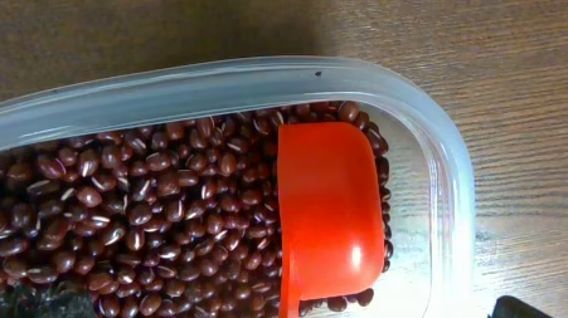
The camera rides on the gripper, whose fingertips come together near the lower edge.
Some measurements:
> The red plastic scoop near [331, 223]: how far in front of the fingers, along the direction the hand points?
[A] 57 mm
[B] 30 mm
B
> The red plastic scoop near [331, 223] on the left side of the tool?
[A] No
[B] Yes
A
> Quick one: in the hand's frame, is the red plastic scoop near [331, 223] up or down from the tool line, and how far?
Up by 5 mm.
